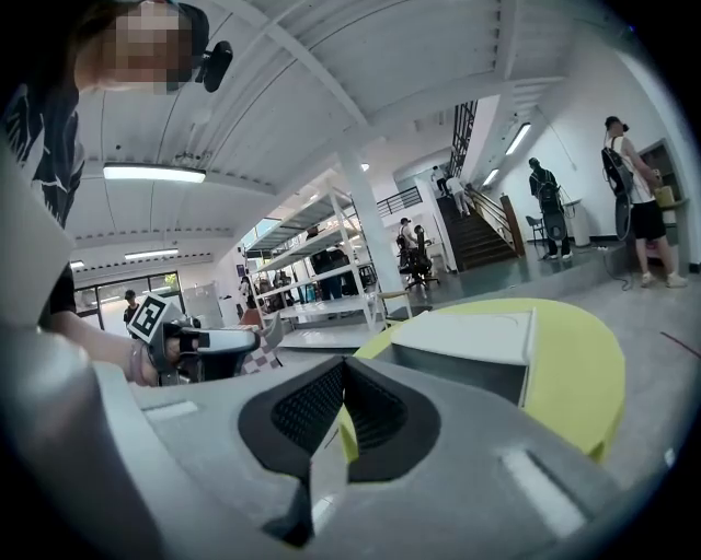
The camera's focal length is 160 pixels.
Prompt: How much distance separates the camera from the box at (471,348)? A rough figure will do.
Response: 0.19 metres

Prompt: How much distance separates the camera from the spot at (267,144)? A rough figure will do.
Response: 1.71 metres

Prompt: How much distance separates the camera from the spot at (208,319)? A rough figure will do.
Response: 3.87 metres

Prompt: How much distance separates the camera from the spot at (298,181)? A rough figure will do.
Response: 2.40 metres

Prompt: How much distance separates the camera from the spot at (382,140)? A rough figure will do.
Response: 5.94 metres

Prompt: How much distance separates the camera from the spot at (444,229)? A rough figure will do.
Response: 3.12 metres

